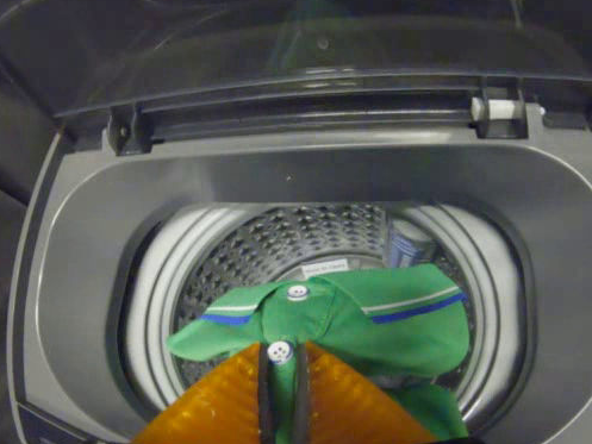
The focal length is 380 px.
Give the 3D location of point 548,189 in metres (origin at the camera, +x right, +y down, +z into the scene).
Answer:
(0.140, -0.018, 0.179)

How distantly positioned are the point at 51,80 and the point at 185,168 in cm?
11.4

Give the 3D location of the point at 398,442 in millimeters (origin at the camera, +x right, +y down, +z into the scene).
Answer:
(26, 66, 80)

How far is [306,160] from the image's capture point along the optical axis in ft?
0.70

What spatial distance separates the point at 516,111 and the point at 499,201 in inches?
2.89

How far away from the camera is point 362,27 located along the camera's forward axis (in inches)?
6.60

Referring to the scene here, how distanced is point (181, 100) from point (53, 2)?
0.11m

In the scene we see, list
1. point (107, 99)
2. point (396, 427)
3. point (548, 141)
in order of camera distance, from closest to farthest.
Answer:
point (396, 427) < point (548, 141) < point (107, 99)

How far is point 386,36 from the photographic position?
0.557 feet

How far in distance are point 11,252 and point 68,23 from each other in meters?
0.92

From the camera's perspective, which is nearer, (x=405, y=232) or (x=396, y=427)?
(x=396, y=427)

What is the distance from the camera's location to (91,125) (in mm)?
231

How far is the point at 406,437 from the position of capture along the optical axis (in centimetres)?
8.2

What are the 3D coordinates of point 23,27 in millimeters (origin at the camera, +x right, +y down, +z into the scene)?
(-160, -126, 152)

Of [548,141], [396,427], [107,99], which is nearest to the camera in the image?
[396,427]

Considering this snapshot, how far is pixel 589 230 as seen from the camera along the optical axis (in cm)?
15.6

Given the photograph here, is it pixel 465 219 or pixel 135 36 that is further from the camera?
pixel 465 219

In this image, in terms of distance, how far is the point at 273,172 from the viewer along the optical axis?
0.23 meters

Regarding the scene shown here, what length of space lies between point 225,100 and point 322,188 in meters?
0.09

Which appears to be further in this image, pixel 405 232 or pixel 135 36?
pixel 405 232

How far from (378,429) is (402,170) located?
6.46 inches

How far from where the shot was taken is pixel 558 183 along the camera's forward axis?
169 mm

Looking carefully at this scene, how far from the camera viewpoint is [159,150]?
0.23m
